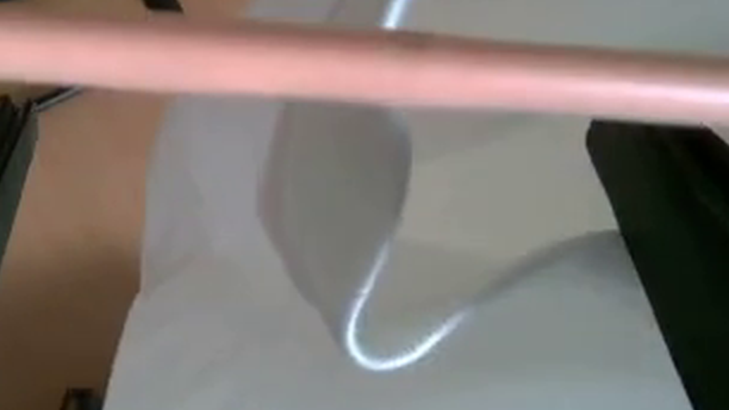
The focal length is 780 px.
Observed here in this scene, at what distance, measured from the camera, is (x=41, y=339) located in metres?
0.988

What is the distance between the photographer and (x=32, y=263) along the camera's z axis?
99.9 cm

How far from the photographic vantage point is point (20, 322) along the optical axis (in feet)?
3.225

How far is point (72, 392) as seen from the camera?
98.3 centimetres

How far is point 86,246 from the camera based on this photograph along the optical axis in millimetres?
1029

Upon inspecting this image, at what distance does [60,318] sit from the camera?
1001 millimetres

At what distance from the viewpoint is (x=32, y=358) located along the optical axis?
38.61 inches

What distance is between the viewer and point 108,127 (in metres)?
1.064

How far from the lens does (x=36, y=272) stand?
1.000 meters
